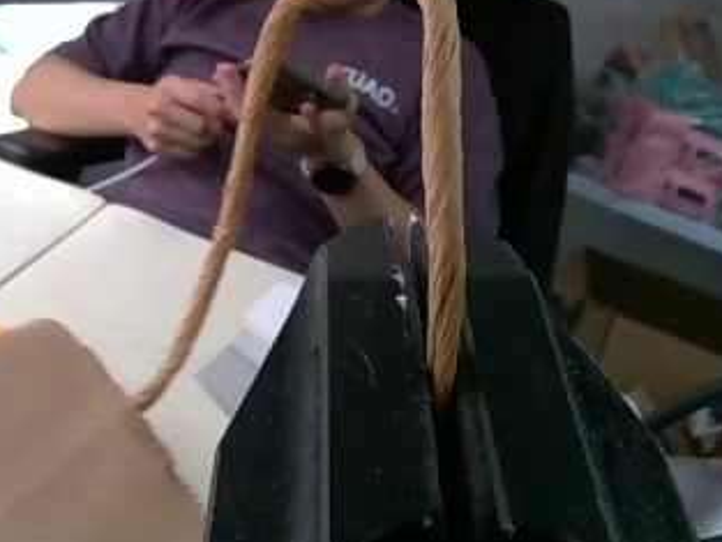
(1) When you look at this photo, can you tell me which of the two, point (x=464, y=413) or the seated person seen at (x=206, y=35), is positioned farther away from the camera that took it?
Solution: The seated person seen at (x=206, y=35) is farther.
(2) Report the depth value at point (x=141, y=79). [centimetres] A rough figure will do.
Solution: Its depth is about 111cm.
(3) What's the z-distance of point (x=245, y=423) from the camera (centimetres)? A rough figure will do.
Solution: 7cm or so.
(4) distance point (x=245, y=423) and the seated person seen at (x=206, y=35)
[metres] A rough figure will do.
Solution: 1.05m or so.
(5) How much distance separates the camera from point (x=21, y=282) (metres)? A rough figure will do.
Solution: 0.51m from the camera.
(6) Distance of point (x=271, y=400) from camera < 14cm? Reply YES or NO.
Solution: YES
